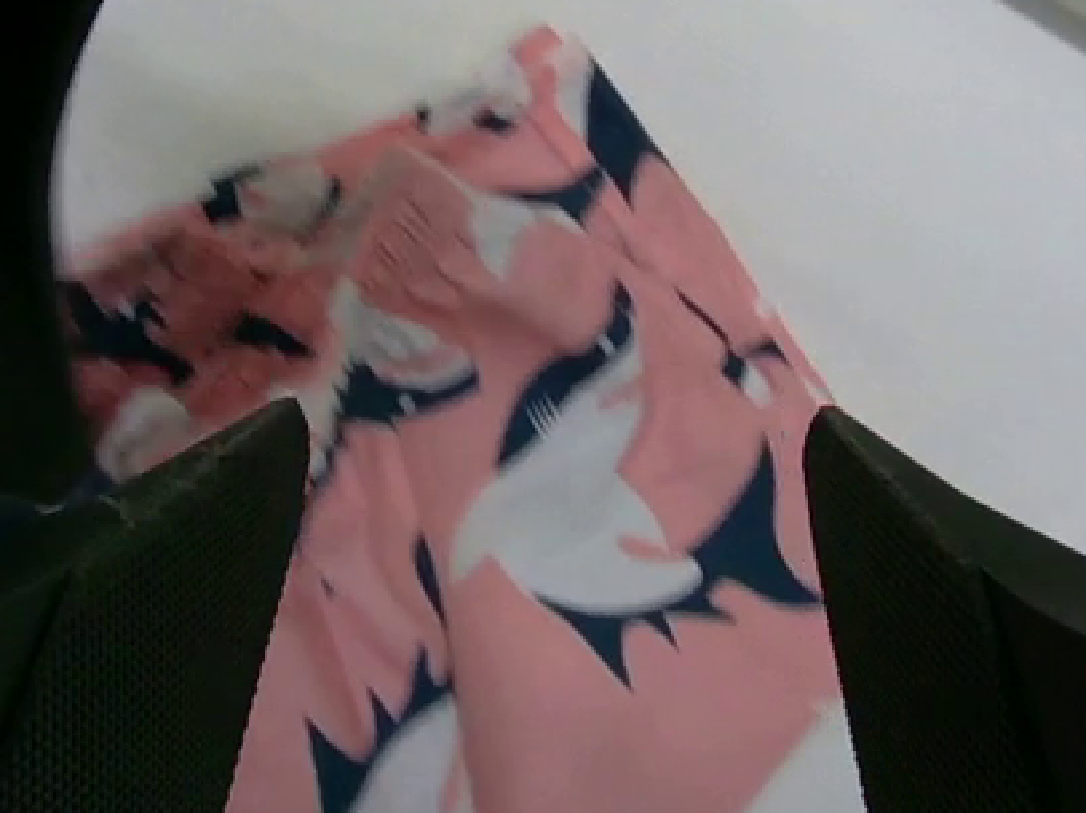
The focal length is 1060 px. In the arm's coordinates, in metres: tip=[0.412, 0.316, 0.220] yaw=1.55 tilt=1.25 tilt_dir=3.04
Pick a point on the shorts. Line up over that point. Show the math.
Shorts: at (544, 597)
Where the gripper would land: (412, 578)
Error right in the picture ≈ 0.041 m
Error up in the picture ≈ -0.004 m
Picture right, in the arm's axes = (cos(yaw), sin(yaw)) = (cos(1.55), sin(1.55)) = (0.021, 1.000)
Picture up, in the arm's axes = (-sin(yaw), cos(yaw)) = (-1.000, 0.021)
Move = error right × picture right + error up × picture up = 0.041 × (0.021, 1.000) + (-0.004) × (-1.000, 0.021) = (0.005, 0.041) m
Target = tip + move = (0.412, 0.316) + (0.005, 0.041) = (0.417, 0.357) m
Length of the move = √(0.005² + 0.041²) = 0.041 m
Lined up before the move (within 0.02 m)? 0.041 ≥ 0.02, so no
